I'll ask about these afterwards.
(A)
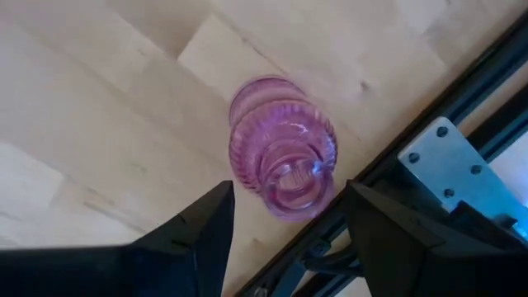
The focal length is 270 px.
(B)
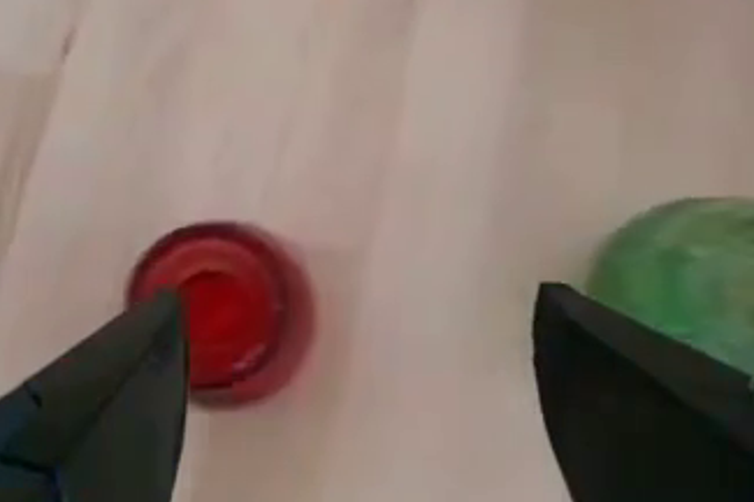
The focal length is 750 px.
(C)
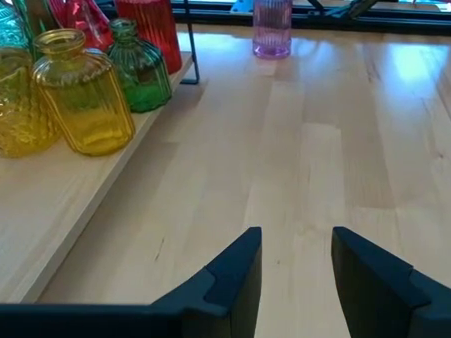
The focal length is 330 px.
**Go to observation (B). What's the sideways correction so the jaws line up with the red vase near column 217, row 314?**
left 2.9 cm

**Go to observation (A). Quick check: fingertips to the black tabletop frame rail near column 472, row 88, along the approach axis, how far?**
about 11.5 cm

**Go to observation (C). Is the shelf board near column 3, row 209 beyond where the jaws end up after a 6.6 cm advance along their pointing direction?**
yes

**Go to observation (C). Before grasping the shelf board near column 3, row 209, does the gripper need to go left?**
yes

